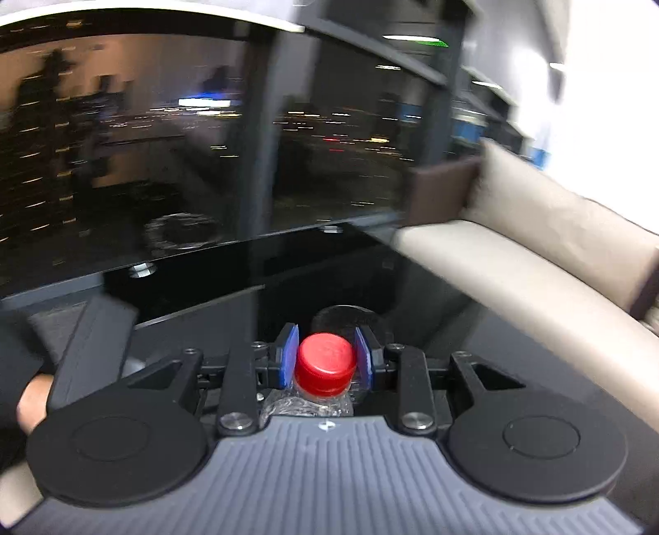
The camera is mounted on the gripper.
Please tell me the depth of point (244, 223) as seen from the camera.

approx. 1575 mm

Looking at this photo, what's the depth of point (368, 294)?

approx. 623 mm

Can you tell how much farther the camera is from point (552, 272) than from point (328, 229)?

approx. 214 mm

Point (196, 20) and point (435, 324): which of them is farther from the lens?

point (196, 20)

